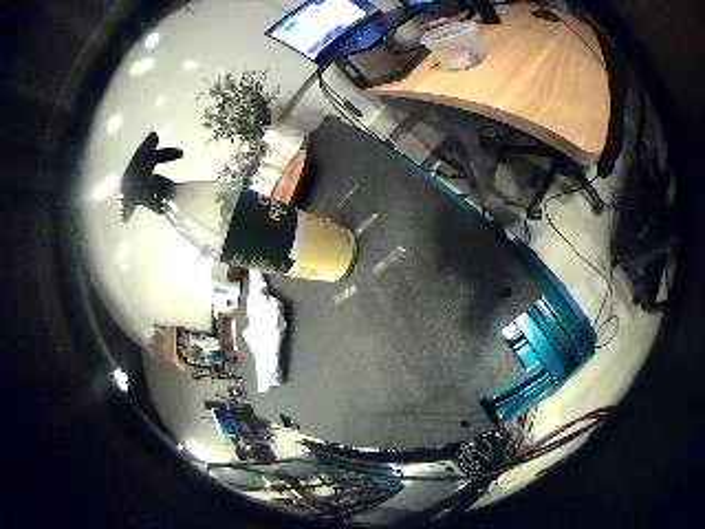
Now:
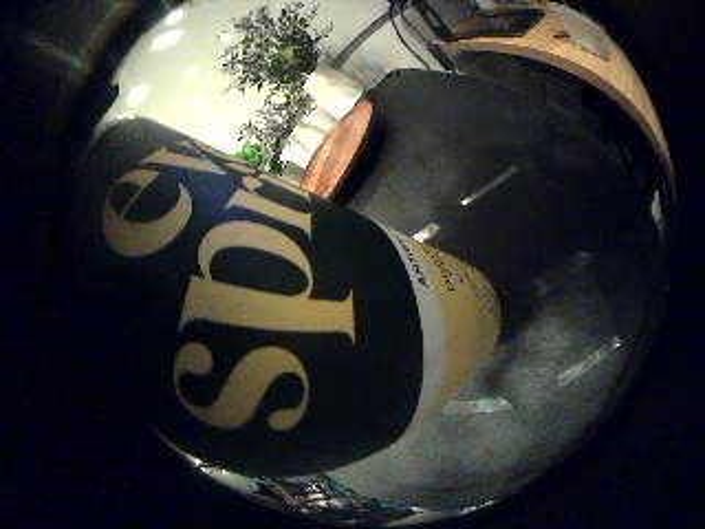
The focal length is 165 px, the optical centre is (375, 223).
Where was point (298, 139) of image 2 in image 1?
[262, 176]
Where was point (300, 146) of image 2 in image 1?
[264, 181]
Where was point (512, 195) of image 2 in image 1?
[354, 195]
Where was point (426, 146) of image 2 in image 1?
[330, 178]
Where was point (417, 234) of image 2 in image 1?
hidden
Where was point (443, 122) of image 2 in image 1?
[339, 162]
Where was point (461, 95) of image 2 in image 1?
[350, 143]
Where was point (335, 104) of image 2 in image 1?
[285, 149]
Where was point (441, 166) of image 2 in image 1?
[334, 188]
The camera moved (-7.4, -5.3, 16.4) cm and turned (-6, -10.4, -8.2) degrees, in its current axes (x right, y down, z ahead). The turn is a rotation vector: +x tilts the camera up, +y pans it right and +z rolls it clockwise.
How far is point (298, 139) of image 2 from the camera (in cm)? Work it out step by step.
Same point in image 1: (262, 176)
Lens distortion: too large to triangulate
Depth by eye ≈ 38.1 cm
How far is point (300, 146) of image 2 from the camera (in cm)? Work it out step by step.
Same point in image 1: (264, 181)
Lens distortion: too large to triangulate
Depth by eye ≈ 40.9 cm
